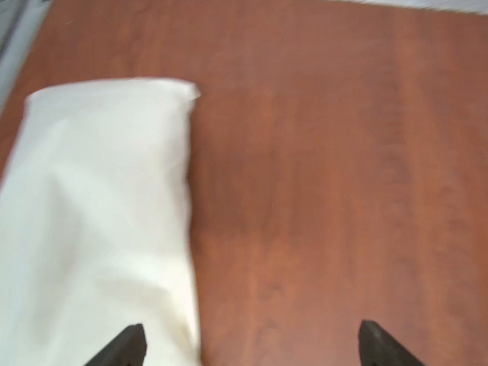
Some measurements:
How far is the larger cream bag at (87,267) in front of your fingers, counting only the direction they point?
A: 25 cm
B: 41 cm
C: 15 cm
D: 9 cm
D
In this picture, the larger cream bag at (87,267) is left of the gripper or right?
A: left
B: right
A
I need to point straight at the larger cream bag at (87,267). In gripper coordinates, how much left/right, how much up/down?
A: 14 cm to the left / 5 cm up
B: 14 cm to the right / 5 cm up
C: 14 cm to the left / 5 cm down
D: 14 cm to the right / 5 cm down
C
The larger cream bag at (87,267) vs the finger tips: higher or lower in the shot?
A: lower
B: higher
B
